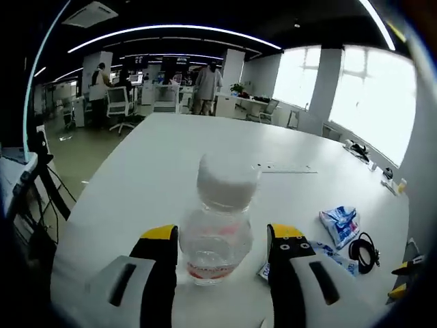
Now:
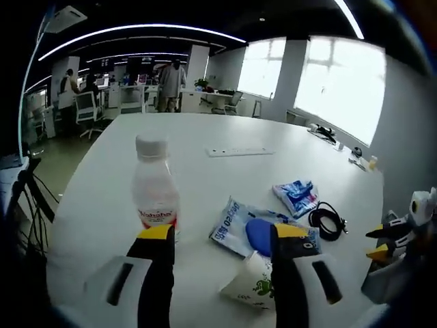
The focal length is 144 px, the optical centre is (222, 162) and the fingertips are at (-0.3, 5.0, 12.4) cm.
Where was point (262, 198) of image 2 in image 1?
[307, 226]
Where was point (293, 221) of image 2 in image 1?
[336, 253]
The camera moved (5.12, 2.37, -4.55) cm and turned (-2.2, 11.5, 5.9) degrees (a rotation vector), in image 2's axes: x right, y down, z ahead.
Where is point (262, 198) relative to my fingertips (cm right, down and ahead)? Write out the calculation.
Same point in image 1: (307, 226)
Lens distortion: too large to triangulate
Estimated depth ≈ 33.2 cm
Right of the camera ≈ 9.6 cm
Down from the camera ≈ 8.8 cm
From the fingertips = (right, down, depth) − fingertips = (9.6, 8.8, 33.2) − (-0.3, 5.0, 12.4) = (9.9, 3.8, 20.8) cm
Between the fingers? no
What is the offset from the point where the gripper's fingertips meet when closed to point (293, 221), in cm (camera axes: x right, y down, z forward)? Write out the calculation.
Same point in image 1: (336, 253)
Lens distortion: too large to triangulate
Estimated depth ≈ 26.8 cm
Right of the camera ≈ 15.3 cm
Down from the camera ≈ 12.8 cm
From the fingertips = (right, down, depth) − fingertips = (15.3, 12.8, 26.8) − (-0.3, 5.0, 12.4) = (15.6, 7.8, 14.4) cm
Between the fingers? no
